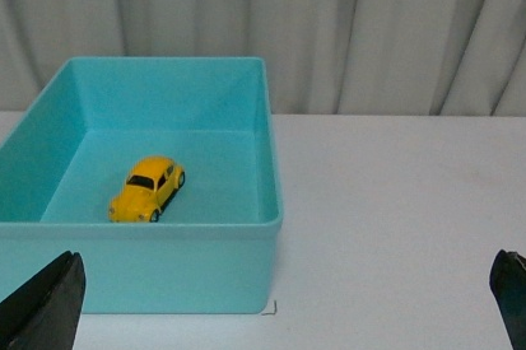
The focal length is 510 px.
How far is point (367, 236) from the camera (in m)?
0.50
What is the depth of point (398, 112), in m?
0.68
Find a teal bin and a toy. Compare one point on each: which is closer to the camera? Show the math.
Teal bin: at (110, 112), depth ≈ 62.8 cm
Toy: at (154, 178), depth ≈ 48.5 cm
Comparison: 48.5 < 62.8
Closer to the camera: toy
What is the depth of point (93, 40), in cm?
60.7
